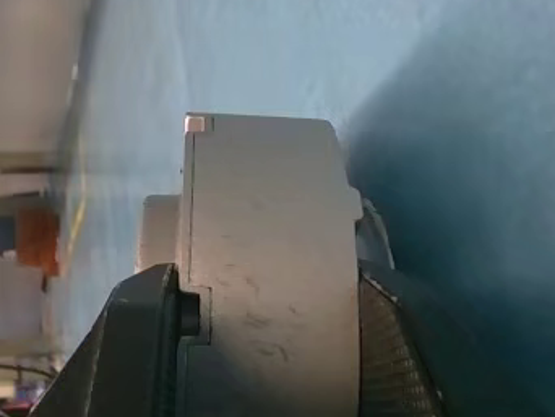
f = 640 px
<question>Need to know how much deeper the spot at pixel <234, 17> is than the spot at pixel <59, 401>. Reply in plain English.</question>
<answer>Seen from the camera, the spot at pixel <234, 17> lies further off than the spot at pixel <59, 401> by about 192 millimetres.</answer>
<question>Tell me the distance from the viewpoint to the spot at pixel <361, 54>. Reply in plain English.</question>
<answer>The spot at pixel <361, 54> sits 166 millimetres from the camera.</answer>
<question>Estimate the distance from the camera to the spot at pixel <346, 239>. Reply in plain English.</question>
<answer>The spot at pixel <346, 239> is at a depth of 94 millimetres.</answer>
